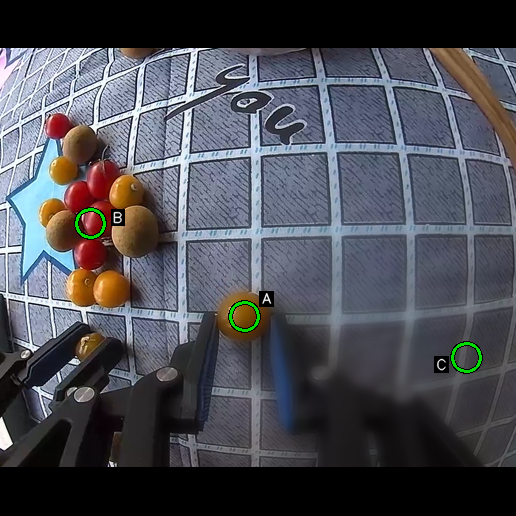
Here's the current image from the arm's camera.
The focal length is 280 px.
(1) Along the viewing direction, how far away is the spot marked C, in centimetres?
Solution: 11.8 centimeters.
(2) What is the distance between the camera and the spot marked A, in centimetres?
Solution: 11.7 centimeters.
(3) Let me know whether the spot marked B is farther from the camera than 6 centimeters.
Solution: Yes.
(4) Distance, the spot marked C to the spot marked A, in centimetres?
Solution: 13.1 centimeters.
